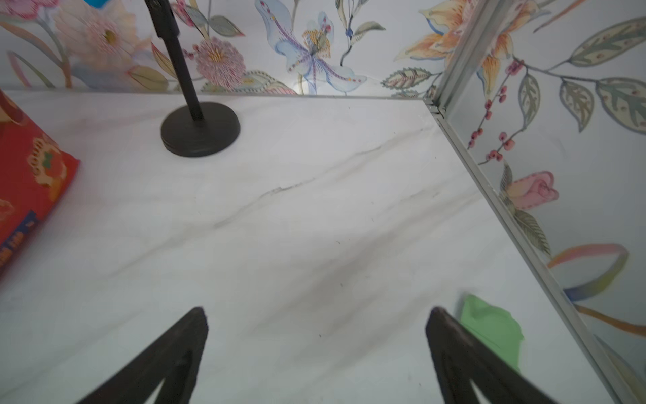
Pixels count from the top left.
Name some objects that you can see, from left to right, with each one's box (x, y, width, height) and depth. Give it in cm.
- black stand: [145, 0, 95, 157], 33.7 cm
- green cloth: [460, 295, 64, 76], 21.0 cm

